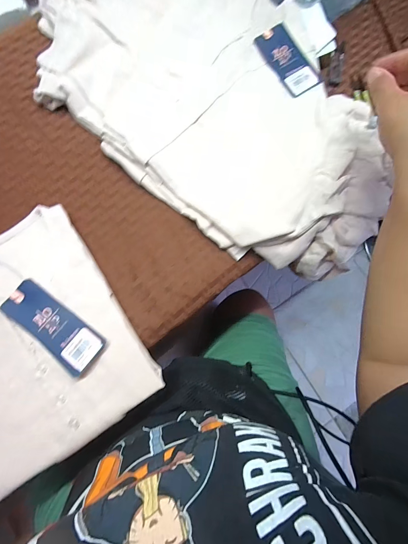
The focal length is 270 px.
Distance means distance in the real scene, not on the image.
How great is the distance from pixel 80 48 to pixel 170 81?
5.45 inches

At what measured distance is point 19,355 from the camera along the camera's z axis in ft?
0.959

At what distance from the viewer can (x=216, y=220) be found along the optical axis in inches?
13.28

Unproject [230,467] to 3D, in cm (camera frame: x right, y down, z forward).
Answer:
(1.9, 14.0, 19.3)

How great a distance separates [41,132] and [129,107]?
0.133m

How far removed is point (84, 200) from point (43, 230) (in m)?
0.069

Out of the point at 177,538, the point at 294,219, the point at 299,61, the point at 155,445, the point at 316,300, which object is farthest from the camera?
the point at 316,300

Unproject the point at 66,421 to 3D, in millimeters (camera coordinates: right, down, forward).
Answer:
(-145, 158, 283)

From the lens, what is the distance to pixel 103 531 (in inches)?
7.22

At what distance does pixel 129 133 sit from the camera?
1.136 feet

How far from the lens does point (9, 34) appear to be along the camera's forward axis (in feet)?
1.327

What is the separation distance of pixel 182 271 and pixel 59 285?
146 mm

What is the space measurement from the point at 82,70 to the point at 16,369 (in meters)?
0.394

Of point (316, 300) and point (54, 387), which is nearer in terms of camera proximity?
point (54, 387)

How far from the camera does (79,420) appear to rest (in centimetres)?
28.5

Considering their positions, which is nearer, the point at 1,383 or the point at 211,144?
the point at 1,383

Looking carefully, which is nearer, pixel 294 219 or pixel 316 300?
pixel 294 219

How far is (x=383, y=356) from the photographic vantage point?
0.257 metres

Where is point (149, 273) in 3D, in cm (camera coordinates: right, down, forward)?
(-7.0, 0.2, 34.6)

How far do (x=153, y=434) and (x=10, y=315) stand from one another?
20.5 cm

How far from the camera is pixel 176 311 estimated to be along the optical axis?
0.335 m

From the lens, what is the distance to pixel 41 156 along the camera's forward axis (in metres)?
0.377

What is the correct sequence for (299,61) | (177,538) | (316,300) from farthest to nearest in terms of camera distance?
(316,300) → (299,61) → (177,538)
